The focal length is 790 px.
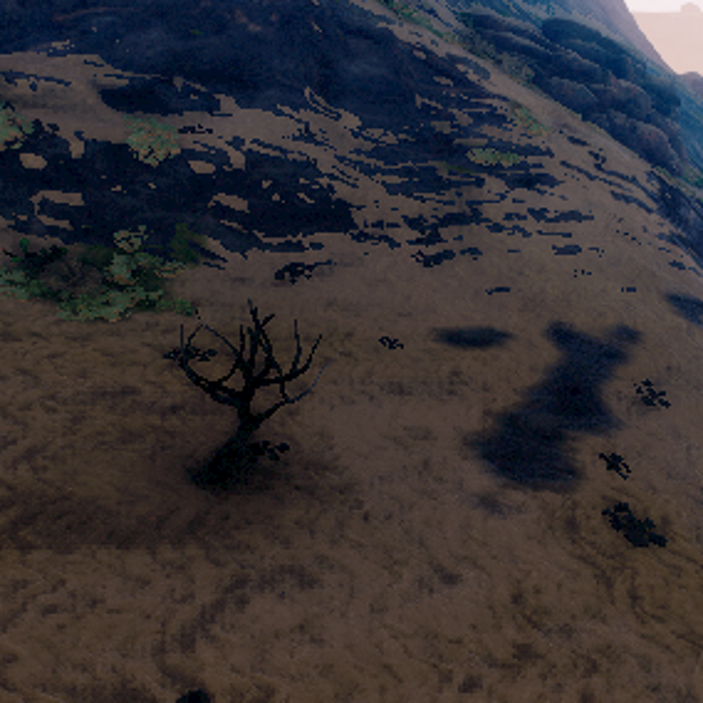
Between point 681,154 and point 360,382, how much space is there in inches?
1289

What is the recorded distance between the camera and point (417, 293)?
50.4 feet

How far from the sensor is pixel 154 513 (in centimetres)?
789

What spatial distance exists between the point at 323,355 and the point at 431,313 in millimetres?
2753

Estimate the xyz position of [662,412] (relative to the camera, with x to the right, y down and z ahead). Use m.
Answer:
(5.12, 0.99, 12.27)

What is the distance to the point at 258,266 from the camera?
52.7ft

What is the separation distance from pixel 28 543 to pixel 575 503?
5889mm

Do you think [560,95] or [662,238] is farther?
[560,95]

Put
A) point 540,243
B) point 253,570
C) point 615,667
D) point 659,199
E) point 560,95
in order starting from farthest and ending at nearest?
point 560,95
point 659,199
point 540,243
point 253,570
point 615,667

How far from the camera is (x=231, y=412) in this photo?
1050cm

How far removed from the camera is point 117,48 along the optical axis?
21863 millimetres

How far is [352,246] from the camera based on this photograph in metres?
17.0

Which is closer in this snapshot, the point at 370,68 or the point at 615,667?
the point at 615,667

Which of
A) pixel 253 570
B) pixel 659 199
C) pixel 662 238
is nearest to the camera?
pixel 253 570

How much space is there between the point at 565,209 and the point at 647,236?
2219mm

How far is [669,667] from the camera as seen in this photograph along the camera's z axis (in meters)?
6.65

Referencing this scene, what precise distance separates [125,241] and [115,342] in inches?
169

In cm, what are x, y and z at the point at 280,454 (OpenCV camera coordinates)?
(-75, 122, 959)

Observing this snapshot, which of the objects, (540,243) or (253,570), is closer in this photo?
(253,570)

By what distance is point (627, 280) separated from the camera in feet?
54.5

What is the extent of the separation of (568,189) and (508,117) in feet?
12.3

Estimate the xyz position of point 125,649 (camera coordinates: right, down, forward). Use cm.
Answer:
(-157, 217, 607)

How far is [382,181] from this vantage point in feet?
63.3
